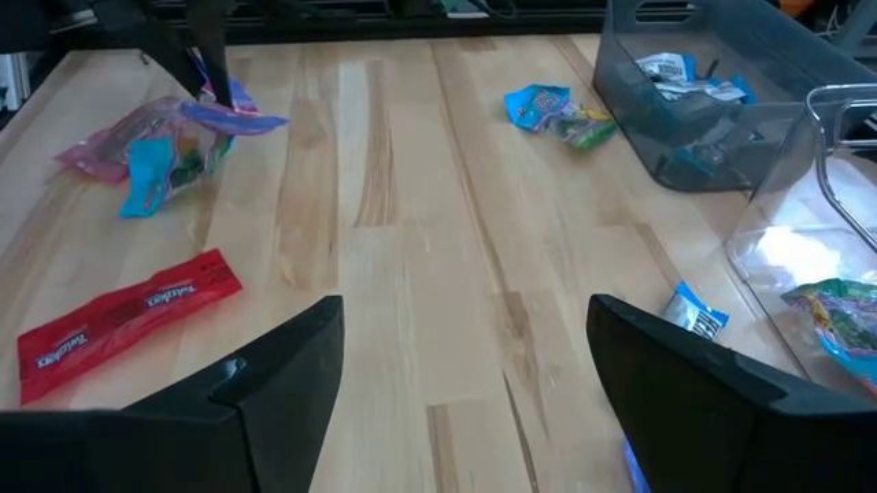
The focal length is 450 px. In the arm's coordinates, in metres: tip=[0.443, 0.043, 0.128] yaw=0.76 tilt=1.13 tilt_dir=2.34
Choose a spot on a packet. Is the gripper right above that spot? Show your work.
Packet: at (84, 337)
Where the gripper would land: (458, 482)
Gap right in the picture ≈ -0.200 m
Gap up in the picture ≈ 0.064 m
Picture right, in the arm's axes = (cos(yaw), sin(yaw)) = (cos(0.76), sin(0.76)) = (0.725, 0.689)
Picture up, in the arm's axes = (-sin(yaw), cos(yaw)) = (-0.689, 0.725)
Move = gap right × picture right + gap up × picture up = -0.200 × (0.725, 0.689) + 0.064 × (-0.689, 0.725) = (-0.189, -0.091) m
Goal = tip + move = (0.443, 0.043) + (-0.189, -0.091) = (0.254, -0.048) m
Distance to move = √((-0.189)² + (-0.091)²) = 0.210 m
Lined up (within 0.02 m)? 0.210 ≥ 0.02, so no
